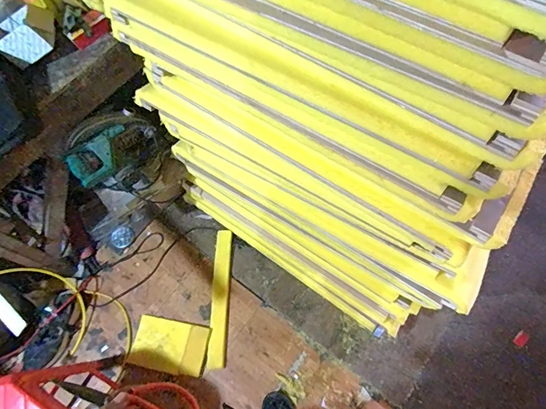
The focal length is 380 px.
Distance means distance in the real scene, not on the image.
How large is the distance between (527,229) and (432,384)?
69.8 centimetres

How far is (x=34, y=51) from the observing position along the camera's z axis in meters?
1.108

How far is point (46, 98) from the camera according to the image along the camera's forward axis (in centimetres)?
111.6

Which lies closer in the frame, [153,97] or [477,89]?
[477,89]

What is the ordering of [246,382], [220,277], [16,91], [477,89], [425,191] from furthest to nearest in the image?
[220,277] → [246,382] → [16,91] → [425,191] → [477,89]

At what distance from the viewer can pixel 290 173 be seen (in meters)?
1.030

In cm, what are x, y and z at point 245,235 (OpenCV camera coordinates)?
(-10.1, 12.1, 145.5)

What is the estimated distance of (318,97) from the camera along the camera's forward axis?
72.1 cm

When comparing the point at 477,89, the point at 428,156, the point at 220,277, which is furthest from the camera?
the point at 220,277

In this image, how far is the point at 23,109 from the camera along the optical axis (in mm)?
1107

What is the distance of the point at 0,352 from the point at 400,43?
152.6 centimetres

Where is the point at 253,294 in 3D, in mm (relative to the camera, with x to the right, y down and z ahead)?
(-67, 333, 1406)

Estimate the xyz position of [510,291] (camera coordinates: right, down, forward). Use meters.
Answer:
(0.837, 0.309, 1.270)

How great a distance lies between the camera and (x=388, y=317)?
118.4 centimetres

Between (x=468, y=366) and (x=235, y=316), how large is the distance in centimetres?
82.9

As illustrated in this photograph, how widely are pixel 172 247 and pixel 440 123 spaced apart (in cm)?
117.7

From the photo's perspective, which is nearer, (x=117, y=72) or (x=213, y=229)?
(x=117, y=72)

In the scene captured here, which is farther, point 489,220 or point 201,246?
point 201,246

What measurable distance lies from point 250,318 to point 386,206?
0.764 meters

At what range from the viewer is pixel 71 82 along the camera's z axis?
1.128 metres

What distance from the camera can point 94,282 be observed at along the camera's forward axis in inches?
58.99

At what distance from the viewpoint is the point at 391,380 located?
1.254 meters

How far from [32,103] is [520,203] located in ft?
4.194
